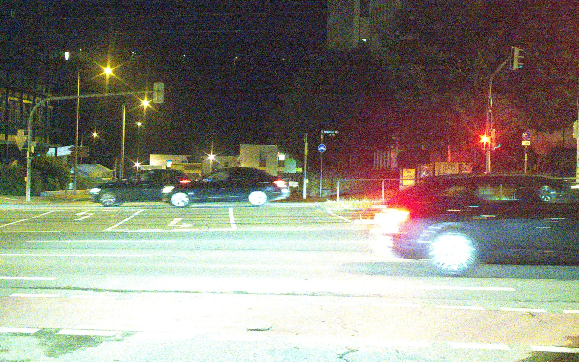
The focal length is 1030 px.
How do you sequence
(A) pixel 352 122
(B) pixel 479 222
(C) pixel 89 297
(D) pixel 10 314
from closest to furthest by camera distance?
(D) pixel 10 314
(C) pixel 89 297
(B) pixel 479 222
(A) pixel 352 122

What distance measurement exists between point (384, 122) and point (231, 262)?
38.6m

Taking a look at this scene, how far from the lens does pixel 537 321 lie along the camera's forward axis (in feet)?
35.7

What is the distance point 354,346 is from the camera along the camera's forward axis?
355 inches

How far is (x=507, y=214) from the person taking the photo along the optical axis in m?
14.5

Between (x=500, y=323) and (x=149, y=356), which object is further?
(x=500, y=323)

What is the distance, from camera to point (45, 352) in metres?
8.46

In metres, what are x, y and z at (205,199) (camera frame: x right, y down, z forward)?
(-2.91, 0.78, 36.72)

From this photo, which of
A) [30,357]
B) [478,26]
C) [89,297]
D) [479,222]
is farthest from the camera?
[478,26]

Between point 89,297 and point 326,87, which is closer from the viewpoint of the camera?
point 89,297

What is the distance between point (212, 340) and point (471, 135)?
43391mm

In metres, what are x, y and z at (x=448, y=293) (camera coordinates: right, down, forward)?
(2.02, 1.45, 12.96)

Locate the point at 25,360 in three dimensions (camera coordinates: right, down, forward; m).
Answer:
(-2.06, 1.43, 8.10)

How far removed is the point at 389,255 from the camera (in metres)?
14.8

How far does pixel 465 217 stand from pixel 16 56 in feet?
187

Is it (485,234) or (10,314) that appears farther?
(485,234)

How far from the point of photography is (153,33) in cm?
3132

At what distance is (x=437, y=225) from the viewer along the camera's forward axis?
14.6 m

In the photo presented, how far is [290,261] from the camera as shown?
1676 cm

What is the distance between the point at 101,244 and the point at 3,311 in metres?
8.92

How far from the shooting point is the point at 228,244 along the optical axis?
19822 millimetres

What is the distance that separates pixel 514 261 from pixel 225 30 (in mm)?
18208

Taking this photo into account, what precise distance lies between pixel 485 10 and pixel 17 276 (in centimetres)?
4138
